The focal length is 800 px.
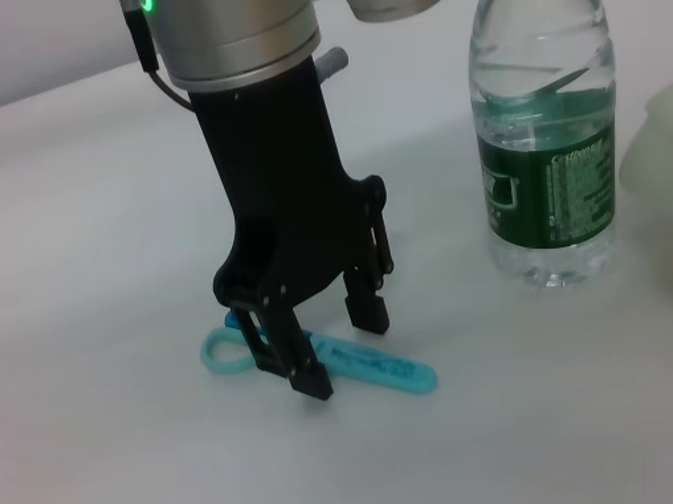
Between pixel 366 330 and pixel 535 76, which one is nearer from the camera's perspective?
pixel 535 76

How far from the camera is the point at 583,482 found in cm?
30.1

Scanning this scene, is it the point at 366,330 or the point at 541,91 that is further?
the point at 366,330

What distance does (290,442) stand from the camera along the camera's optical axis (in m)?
0.348

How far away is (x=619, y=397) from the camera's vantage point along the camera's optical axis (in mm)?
327

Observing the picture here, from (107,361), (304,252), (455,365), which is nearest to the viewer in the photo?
(304,252)

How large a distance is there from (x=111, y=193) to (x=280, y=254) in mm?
284

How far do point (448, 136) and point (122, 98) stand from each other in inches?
11.76

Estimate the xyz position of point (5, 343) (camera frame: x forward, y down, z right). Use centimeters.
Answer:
(44.9, 5.1, -18.2)

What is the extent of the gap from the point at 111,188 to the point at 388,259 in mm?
260

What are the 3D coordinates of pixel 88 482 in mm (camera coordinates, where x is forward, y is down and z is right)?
(358, 102, -110)

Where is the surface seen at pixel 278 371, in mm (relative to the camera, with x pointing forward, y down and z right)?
(349, 52, -25)

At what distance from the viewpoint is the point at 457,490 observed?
31.0 cm

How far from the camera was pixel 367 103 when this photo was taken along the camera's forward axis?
0.569m

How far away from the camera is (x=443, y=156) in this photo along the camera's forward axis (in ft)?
1.623

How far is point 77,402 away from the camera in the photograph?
0.399 meters

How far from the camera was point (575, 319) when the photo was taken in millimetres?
365

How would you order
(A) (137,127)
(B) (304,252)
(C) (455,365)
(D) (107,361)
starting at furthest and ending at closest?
(A) (137,127), (D) (107,361), (C) (455,365), (B) (304,252)

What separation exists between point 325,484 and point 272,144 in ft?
0.461

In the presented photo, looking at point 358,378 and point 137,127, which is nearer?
point 358,378

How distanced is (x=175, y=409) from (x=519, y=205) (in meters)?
0.186

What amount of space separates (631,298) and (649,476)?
96 mm

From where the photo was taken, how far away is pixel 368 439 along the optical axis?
1.112 ft
